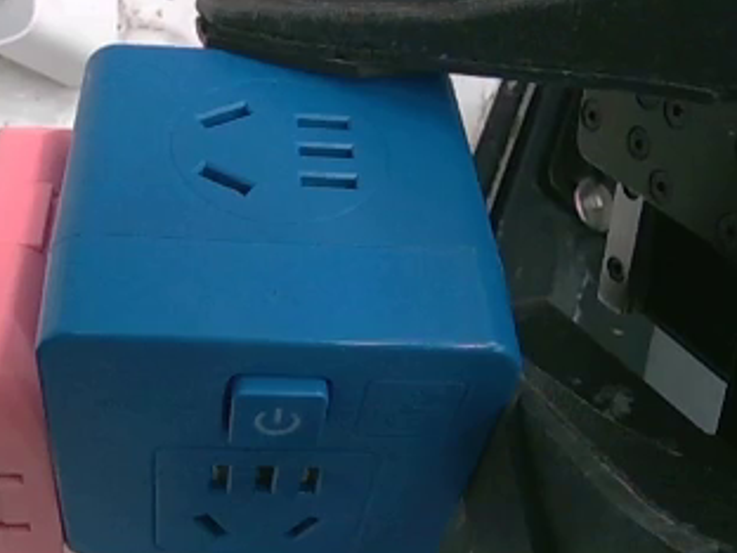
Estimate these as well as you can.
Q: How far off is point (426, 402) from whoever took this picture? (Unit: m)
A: Around 0.118 meters.
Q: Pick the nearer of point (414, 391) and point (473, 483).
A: Point (414, 391).
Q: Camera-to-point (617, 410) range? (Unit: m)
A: Around 0.177 meters.
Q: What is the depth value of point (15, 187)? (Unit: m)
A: Around 0.139 meters.
